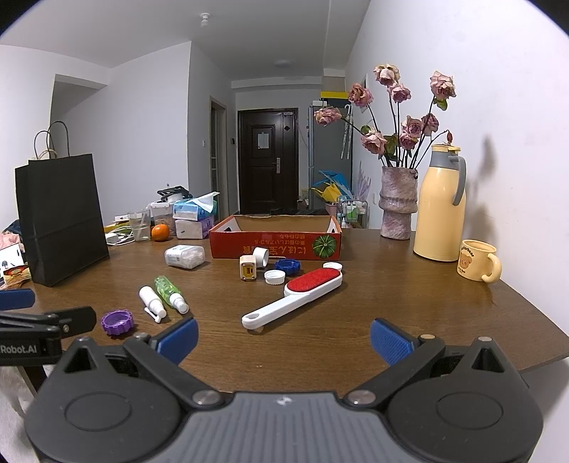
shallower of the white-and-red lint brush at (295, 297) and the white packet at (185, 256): the white-and-red lint brush
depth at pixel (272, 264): 62.5 cm
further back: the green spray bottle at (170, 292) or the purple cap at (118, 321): the green spray bottle
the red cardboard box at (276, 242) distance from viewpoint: 64.0 cm
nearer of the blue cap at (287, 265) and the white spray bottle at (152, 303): the white spray bottle
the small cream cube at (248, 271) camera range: 53.7 cm
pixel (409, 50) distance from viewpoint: 98.6 cm
